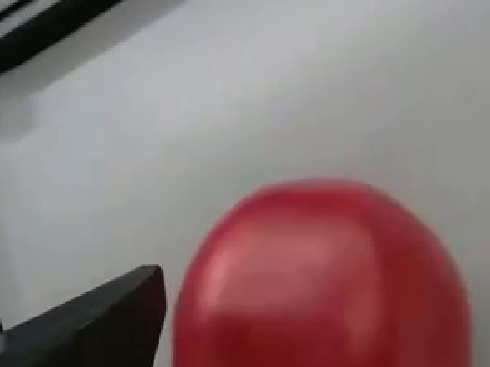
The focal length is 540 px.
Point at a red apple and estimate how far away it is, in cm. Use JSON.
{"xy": [326, 331], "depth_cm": 11.3}
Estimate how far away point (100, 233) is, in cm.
20.9
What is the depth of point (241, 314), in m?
0.114
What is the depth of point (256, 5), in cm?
21.6
